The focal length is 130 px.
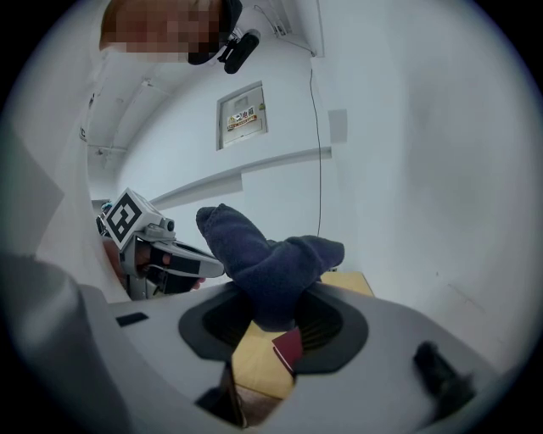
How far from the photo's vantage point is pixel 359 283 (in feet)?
1.74

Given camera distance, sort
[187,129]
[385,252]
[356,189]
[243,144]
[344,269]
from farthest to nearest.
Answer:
[187,129] → [243,144] → [344,269] → [356,189] → [385,252]

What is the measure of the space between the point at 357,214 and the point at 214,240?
0.81 meters

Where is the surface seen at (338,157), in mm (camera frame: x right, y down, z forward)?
(413, -369, 714)

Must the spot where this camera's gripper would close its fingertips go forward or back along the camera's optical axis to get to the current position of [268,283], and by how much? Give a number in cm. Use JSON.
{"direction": "back", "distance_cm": 3.1}

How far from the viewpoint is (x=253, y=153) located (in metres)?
0.86

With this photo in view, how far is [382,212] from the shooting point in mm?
396

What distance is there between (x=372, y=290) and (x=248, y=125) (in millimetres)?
1339

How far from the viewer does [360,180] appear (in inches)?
23.13

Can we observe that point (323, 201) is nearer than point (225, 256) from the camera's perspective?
No

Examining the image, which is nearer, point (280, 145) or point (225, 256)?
point (225, 256)

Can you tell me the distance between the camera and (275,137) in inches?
31.64

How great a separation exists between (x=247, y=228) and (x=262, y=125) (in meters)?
1.04

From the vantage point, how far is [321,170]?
0.78 metres

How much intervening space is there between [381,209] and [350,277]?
40.5cm

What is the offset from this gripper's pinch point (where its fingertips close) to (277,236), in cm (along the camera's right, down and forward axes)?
(4.7, 10.2, 82.1)

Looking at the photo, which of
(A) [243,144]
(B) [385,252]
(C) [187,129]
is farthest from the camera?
(C) [187,129]

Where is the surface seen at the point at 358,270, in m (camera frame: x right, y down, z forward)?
(0.541, 0.346, 0.682)

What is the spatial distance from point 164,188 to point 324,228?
177.2 centimetres

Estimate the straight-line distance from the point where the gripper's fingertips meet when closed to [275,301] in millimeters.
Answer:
33

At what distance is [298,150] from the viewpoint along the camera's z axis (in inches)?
29.89

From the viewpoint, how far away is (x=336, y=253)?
0.323ft

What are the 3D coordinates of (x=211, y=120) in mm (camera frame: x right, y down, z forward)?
(-574, -902, 984)

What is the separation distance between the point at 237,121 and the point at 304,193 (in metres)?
0.84

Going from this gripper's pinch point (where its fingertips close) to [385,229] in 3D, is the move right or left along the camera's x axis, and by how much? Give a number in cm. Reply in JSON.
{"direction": "right", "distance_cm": 41.6}

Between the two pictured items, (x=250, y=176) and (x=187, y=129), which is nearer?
(x=250, y=176)

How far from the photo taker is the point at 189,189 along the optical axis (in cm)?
130.2
